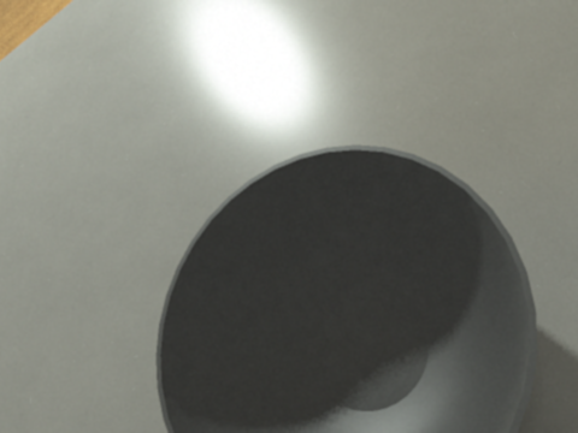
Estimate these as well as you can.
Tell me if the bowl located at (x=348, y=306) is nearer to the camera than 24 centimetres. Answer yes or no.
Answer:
No
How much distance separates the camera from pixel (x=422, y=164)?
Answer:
25.0 centimetres
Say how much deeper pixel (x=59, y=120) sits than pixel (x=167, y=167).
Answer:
9.9 centimetres
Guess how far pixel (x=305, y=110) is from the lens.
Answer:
40.4 centimetres
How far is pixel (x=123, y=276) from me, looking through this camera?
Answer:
41.9 centimetres
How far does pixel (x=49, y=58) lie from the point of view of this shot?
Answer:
60.5 centimetres
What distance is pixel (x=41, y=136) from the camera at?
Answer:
54.8 centimetres
